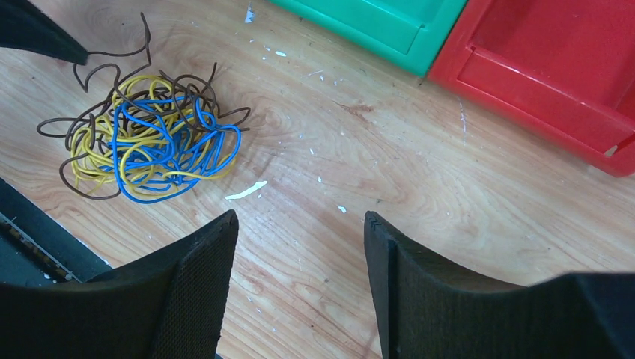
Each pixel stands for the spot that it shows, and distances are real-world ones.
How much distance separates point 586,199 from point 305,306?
7.64 inches

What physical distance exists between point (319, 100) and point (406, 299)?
0.18 meters

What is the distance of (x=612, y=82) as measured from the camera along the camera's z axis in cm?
20.2

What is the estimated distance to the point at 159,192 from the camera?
9.74 inches

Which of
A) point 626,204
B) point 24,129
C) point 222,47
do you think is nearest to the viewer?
point 626,204

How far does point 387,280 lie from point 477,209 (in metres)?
0.14

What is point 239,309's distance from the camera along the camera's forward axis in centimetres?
23.1

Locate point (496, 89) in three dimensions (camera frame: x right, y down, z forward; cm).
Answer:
(10.2, -5.0, 18.0)

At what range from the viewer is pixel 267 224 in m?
0.23

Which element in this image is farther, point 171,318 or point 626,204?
point 626,204

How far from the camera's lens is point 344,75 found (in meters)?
0.23

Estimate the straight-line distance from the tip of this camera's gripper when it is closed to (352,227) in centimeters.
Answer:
8.2

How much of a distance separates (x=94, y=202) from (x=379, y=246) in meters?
0.25

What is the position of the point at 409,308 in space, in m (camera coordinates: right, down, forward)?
(0.024, 0.033, 0.082)

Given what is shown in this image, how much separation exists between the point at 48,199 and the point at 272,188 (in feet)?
0.64

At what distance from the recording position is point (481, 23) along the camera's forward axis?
16.7 centimetres

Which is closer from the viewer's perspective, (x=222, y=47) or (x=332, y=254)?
(x=332, y=254)

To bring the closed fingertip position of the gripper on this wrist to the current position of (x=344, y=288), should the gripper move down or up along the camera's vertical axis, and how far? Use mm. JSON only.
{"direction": "down", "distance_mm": 56}

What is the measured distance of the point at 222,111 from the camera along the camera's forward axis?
0.25 meters

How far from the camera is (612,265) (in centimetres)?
19.4

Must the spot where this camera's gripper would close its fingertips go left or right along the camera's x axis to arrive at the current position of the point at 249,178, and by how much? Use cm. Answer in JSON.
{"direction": "left", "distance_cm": 4.2}

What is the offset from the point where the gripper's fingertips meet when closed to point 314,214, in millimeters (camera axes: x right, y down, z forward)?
(6, 6, 79)

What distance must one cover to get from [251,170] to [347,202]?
0.247 ft

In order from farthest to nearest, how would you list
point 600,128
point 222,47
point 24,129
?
1. point 24,129
2. point 222,47
3. point 600,128

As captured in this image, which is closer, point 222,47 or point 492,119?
point 492,119

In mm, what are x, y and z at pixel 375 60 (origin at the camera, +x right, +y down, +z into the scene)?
(44, -85, 231)

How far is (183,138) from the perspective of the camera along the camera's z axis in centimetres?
21.2
